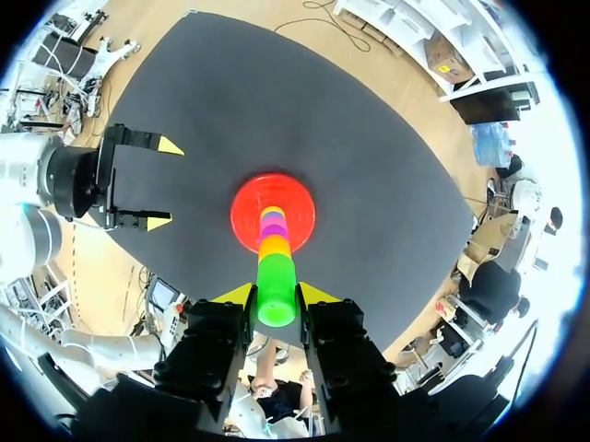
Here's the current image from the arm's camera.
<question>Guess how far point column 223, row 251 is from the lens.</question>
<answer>417 millimeters</answer>
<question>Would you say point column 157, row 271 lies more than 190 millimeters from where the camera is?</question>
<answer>yes</answer>
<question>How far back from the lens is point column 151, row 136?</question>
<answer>180 millimeters</answer>
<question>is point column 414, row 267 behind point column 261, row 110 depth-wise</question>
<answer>yes</answer>
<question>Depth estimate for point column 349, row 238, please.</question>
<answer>427 millimeters</answer>
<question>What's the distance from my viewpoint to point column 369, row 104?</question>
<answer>359 millimeters</answer>
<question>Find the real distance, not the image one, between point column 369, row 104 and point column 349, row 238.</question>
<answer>316 millimeters</answer>
